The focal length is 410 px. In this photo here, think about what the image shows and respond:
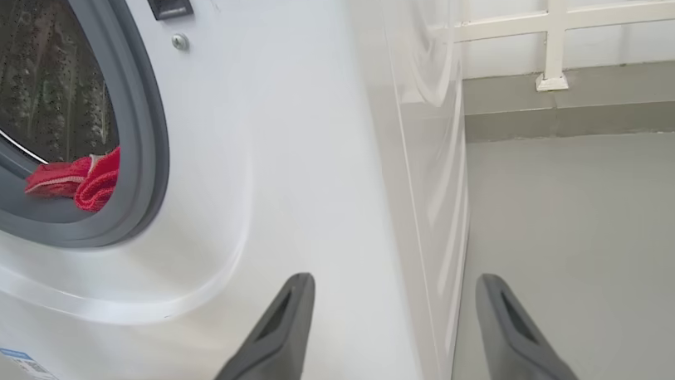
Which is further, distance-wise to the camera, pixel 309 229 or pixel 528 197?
pixel 528 197

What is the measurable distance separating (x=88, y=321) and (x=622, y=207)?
748 mm

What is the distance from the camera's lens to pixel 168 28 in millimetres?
219

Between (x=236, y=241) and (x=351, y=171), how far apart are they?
0.365 ft

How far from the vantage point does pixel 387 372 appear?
0.306 meters

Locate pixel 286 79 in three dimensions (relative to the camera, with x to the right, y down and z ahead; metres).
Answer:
(-0.023, -0.050, 0.192)

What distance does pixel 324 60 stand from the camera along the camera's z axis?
181 millimetres

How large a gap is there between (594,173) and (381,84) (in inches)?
26.73

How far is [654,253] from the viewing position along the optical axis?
1.731 ft

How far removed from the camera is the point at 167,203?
0.301 metres

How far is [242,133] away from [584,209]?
24.52 inches

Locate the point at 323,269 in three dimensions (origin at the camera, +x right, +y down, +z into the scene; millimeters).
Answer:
(-9, 51, 259)

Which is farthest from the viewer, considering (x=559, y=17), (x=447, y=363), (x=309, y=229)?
(x=559, y=17)

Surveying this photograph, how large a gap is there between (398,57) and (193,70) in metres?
0.111

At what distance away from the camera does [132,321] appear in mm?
379

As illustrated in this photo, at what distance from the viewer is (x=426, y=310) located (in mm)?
304

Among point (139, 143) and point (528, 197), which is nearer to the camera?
point (139, 143)

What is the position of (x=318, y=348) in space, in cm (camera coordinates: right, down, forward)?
(-1.5, 12.5, 31.3)

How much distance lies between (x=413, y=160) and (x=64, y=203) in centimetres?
33.2

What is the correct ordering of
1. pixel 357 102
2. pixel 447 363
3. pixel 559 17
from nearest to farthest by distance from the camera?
pixel 357 102 → pixel 447 363 → pixel 559 17

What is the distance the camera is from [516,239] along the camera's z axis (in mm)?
626

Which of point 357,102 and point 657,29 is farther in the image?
point 657,29

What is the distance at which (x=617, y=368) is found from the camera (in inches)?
16.30
